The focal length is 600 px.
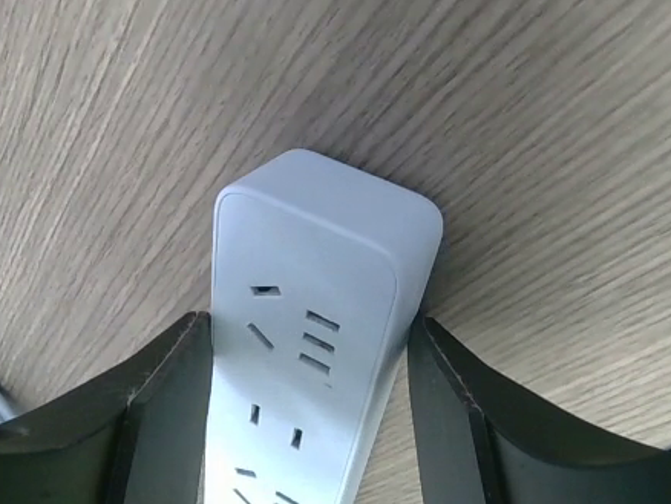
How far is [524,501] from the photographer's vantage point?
0.064 m

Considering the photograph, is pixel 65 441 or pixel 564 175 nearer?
pixel 65 441

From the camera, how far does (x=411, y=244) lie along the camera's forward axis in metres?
0.117

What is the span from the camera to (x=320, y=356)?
0.132 metres

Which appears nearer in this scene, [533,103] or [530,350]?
[533,103]

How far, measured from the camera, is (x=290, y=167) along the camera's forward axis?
5.09 inches

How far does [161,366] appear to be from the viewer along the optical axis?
106 mm

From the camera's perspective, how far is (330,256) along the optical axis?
117 mm

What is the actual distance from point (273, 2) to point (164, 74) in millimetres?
36

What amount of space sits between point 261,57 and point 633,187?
81 millimetres

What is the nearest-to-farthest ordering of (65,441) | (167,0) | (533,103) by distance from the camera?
(65,441) → (533,103) → (167,0)

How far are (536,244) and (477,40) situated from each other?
0.145 ft

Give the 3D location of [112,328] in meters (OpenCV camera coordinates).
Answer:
(-0.079, 0.027, 0.211)

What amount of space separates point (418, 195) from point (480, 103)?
2.3cm

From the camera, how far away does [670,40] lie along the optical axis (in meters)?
0.100

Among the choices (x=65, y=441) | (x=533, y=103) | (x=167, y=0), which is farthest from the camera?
(x=167, y=0)

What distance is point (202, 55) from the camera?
0.454 feet

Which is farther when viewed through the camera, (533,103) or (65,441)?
(533,103)

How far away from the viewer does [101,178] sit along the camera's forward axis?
17.4 cm

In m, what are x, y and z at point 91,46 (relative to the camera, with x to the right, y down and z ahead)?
(-0.062, -0.052, 0.150)

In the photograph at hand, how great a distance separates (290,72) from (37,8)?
73 millimetres

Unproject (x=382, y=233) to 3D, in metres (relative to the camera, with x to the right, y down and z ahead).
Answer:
(0.009, -0.003, 0.115)

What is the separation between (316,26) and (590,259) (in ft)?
0.245
